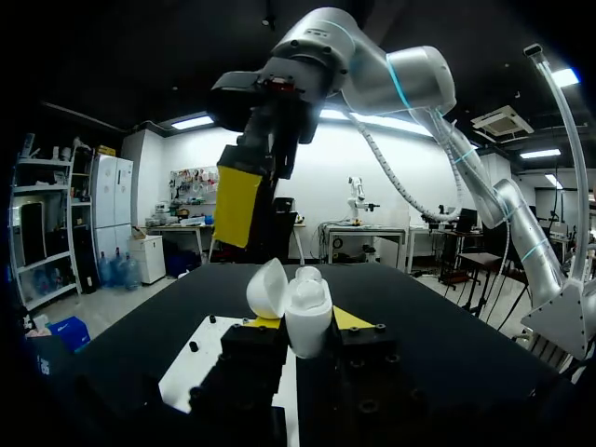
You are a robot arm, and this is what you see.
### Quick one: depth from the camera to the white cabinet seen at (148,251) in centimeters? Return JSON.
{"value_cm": 188.6}

